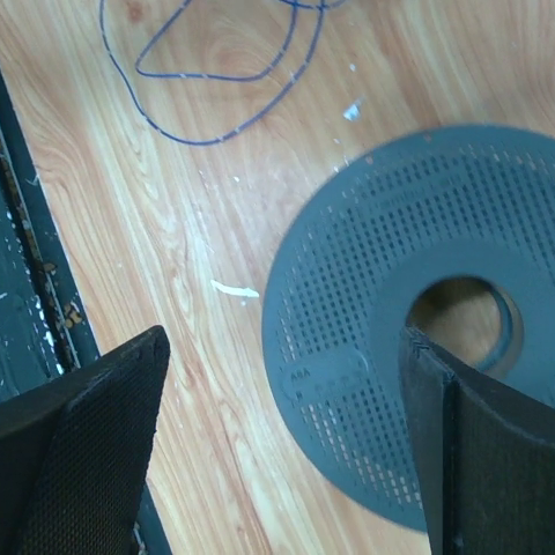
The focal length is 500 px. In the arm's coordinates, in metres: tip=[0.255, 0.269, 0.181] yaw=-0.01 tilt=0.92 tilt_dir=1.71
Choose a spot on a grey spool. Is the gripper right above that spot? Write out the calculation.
Grey spool: at (480, 201)
Going straight down, the gripper lands at: (331, 321)
Gap right in the image ~ 0.071 m
Gap up in the image ~ 0.059 m
Image right, in the arm's axes = (cos(yaw), sin(yaw)) = (cos(-0.01), sin(-0.01)) = (1.000, -0.010)
Image up, in the arm's axes = (-sin(yaw), cos(yaw)) = (0.010, 1.000)
Move = gap right * image right + gap up * image up = 0.071 * (1.000, -0.010) + 0.059 * (0.010, 1.000) = (0.072, 0.058) m
New position = tip + move = (0.255, 0.269) + (0.072, 0.058) = (0.327, 0.327) m
Length of the move = sqrt(0.072**2 + 0.058**2) = 0.092 m
Lined up (within 0.02 m)? 0.092 >= 0.02, so no
